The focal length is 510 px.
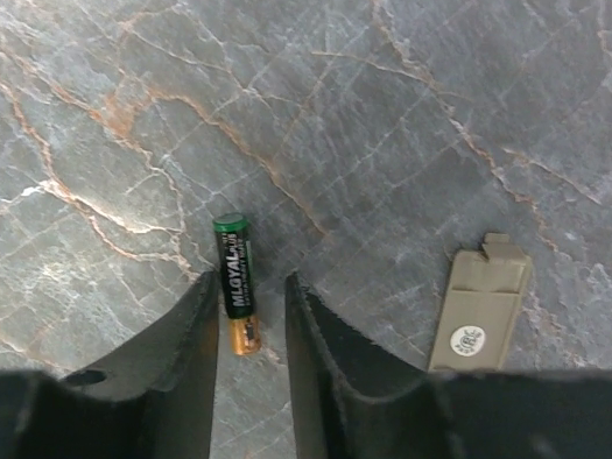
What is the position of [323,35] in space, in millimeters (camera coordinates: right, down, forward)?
(4, -50, 131)

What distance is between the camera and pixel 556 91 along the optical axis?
14.4 cm

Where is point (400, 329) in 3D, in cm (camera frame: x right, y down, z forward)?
(3.0, 3.2, 16.5)

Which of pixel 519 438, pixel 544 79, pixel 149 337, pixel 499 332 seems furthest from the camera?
pixel 499 332

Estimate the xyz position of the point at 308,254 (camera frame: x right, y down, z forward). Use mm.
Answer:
(0, 7, 152)

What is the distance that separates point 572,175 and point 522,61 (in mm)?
38

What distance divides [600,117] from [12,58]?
0.161m

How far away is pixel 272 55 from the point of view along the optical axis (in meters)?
0.131

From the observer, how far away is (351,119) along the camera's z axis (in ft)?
0.458

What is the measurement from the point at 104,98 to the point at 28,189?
0.113 ft

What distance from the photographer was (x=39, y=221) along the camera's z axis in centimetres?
13.8

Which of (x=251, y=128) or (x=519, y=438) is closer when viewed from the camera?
(x=519, y=438)

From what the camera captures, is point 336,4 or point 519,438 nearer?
point 519,438

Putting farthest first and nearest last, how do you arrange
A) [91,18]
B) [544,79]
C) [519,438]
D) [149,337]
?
1. [544,79]
2. [91,18]
3. [149,337]
4. [519,438]

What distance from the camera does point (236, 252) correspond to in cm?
14.2

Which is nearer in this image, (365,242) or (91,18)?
(91,18)

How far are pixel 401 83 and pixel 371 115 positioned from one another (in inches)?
0.45

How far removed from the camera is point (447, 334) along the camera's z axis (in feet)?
0.547

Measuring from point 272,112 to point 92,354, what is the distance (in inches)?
3.74

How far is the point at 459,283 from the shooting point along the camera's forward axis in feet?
0.523

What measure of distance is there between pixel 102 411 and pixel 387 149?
0.381 feet

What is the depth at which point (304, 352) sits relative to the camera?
96 mm

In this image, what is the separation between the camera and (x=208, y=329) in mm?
111
